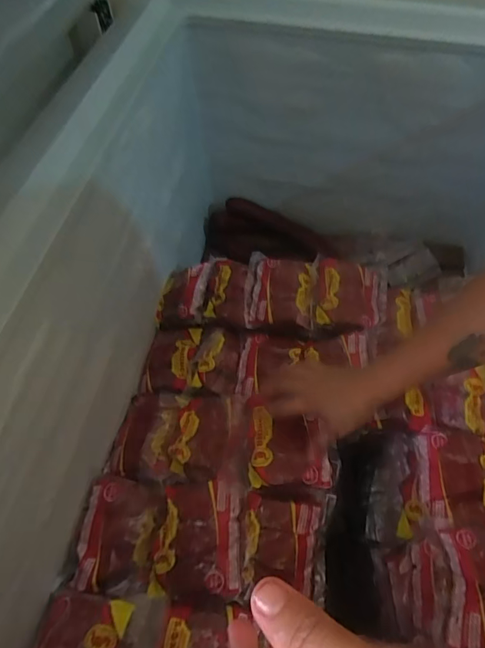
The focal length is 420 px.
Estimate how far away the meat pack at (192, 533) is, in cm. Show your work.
Edge pixels: (197, 483), (197, 595)
Actual span: about 13.0 cm
Apparent span = 595 - 483 = 112 px
Distance from the camera = focal length * actual span / apparent span = 420 * 13.0 / 112 = 48.8 cm
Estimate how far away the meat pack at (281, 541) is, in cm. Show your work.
Edge pixels: (314, 494), (314, 600)
Actual span: about 12.5 cm
Apparent span = 600 - 494 = 106 px
Distance from the camera = focal length * actual span / apparent span = 420 * 12.5 / 106 = 49.5 cm
